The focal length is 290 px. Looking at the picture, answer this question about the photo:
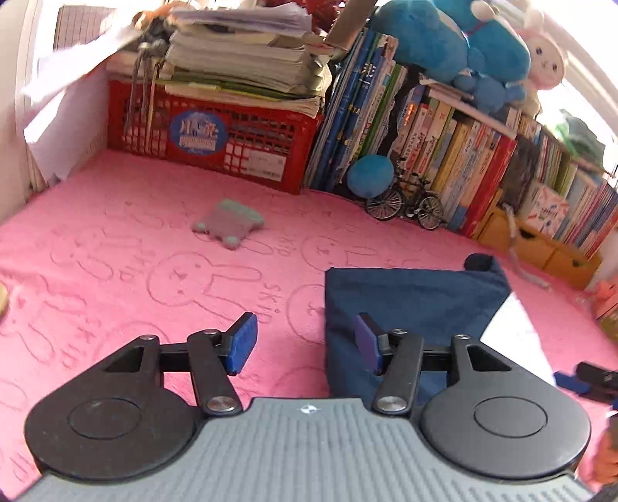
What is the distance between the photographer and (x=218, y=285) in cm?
25.4

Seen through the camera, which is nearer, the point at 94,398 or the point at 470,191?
the point at 94,398

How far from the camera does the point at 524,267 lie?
50.2cm

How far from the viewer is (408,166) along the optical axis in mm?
481

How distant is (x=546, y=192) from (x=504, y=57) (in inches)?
11.31

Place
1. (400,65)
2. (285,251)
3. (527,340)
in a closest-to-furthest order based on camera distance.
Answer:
1. (527,340)
2. (285,251)
3. (400,65)

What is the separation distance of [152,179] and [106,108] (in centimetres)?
18.8

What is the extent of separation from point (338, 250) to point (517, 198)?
0.442 metres

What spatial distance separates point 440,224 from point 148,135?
0.563 meters

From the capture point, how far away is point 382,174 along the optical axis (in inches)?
17.05

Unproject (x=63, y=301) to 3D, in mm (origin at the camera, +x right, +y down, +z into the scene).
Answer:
(-208, 43, 178)

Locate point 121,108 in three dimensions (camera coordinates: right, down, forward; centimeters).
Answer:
(-31.7, -24.0, 37.1)

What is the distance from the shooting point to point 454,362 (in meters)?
0.079

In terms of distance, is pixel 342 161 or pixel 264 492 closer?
pixel 264 492

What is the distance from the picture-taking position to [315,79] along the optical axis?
35.7 centimetres

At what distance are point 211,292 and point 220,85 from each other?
255 mm

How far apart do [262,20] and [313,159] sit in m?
0.232

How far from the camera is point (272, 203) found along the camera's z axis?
0.409 meters

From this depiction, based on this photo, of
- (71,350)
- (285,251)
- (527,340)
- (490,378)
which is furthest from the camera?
(285,251)

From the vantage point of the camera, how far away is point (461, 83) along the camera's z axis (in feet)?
1.299

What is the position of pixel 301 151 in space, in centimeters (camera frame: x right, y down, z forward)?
(-1.1, -15.0, 42.3)

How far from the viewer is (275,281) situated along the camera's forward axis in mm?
281
